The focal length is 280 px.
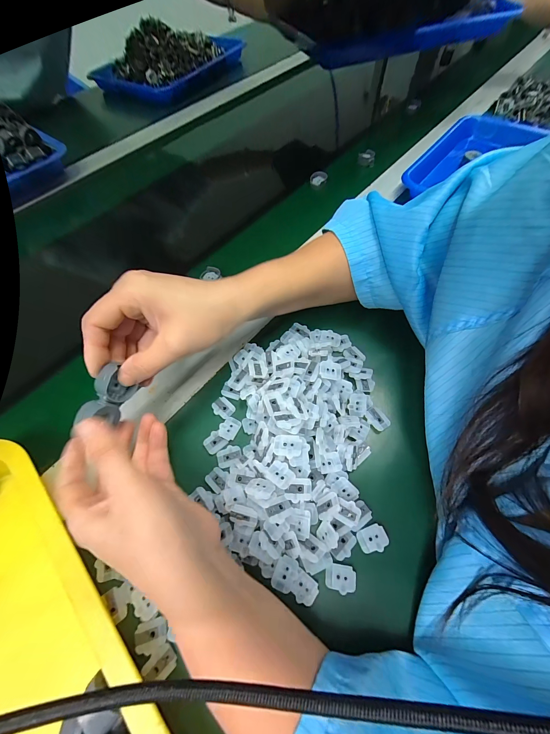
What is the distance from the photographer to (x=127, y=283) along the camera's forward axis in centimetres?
18.5

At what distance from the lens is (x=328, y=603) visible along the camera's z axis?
19.8cm

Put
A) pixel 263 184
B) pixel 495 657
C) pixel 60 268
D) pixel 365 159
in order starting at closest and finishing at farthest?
pixel 495 657, pixel 365 159, pixel 263 184, pixel 60 268

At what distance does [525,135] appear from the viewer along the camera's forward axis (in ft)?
1.575

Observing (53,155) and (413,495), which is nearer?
(413,495)

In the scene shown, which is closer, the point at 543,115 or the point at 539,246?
the point at 539,246

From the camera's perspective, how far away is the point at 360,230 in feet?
0.837

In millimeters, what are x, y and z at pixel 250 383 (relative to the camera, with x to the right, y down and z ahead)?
(-24, 16, 269)

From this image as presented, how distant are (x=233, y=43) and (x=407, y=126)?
23.92 inches

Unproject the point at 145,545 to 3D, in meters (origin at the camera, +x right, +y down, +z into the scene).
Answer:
(-0.070, 0.097, 0.150)

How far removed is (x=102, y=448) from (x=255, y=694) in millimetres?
138

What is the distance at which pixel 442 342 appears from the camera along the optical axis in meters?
0.217

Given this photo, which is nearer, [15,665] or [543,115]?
[15,665]

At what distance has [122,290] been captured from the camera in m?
0.185

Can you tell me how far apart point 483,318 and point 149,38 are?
1004 mm

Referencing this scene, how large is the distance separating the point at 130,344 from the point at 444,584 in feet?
0.901

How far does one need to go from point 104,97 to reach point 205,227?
15.46 inches

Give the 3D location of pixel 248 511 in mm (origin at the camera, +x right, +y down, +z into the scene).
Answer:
(-21, 110, 210)

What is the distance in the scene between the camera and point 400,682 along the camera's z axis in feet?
0.490

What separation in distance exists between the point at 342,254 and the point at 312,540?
239mm

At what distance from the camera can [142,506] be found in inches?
6.22

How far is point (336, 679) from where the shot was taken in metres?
0.147

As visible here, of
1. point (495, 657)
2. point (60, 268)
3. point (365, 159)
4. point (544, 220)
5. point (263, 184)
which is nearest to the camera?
point (495, 657)
